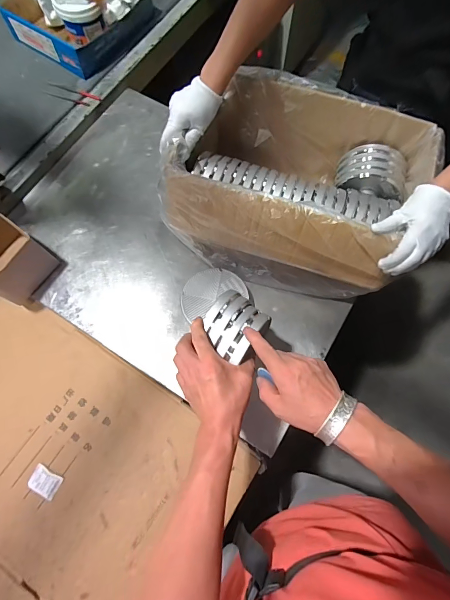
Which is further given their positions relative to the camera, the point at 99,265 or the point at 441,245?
the point at 99,265

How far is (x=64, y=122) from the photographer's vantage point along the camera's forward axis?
2.706ft

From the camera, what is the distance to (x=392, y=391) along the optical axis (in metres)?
1.311

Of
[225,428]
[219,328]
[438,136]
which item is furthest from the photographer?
[438,136]

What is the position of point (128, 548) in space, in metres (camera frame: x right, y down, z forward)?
(-0.173, 0.442, 0.592)

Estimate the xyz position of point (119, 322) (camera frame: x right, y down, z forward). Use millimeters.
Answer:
(-222, 46, 697)

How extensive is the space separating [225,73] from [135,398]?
0.620m

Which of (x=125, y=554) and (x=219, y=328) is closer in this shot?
(x=219, y=328)

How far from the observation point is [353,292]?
66.2cm

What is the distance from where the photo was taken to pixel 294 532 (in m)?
0.435

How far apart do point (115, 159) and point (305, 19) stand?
3.747ft

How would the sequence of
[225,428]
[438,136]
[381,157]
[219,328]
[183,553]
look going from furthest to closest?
1. [381,157]
2. [438,136]
3. [219,328]
4. [225,428]
5. [183,553]

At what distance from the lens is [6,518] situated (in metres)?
0.591

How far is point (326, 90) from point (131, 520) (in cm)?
86.0

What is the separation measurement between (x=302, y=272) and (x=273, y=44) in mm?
1232

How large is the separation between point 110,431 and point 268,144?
2.154ft

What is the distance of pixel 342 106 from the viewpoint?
618 millimetres

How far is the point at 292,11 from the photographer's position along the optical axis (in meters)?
1.294

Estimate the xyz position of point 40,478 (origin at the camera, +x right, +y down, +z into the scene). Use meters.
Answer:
(-0.338, 0.328, 0.609)

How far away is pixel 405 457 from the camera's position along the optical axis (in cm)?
35.7

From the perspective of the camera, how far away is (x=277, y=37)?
4.436 feet

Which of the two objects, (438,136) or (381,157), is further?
(381,157)

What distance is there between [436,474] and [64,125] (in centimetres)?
99.4
